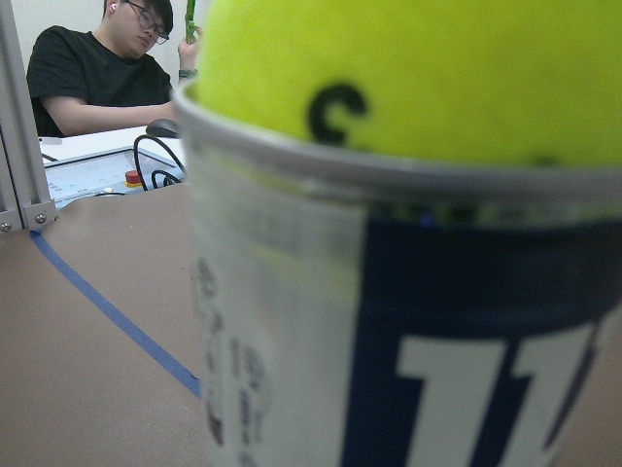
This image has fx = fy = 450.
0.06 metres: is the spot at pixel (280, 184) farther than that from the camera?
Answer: yes
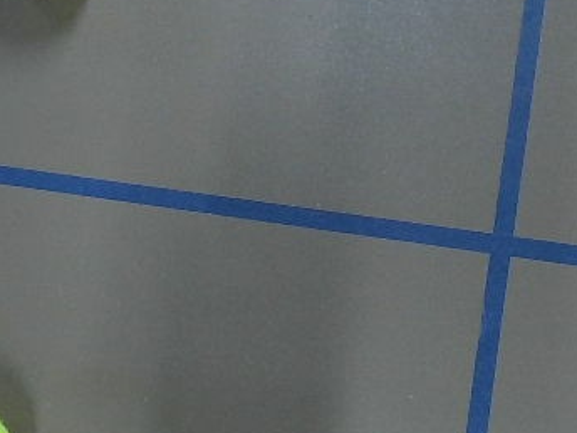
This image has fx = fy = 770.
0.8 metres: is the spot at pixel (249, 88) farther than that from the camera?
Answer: no
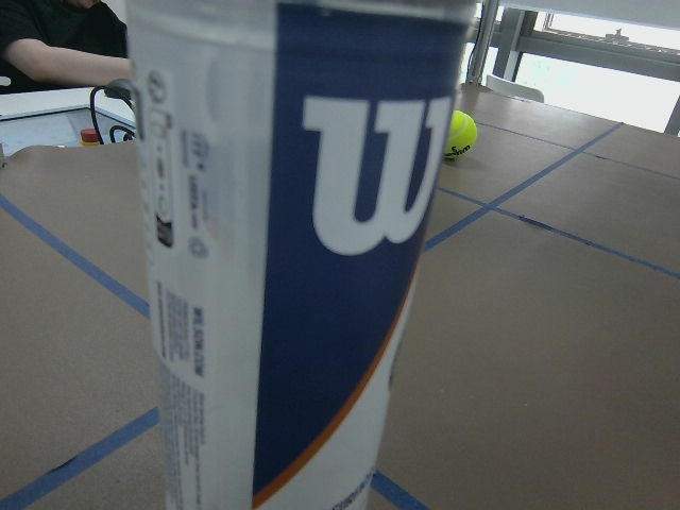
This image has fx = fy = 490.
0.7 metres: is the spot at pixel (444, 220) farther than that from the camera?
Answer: no
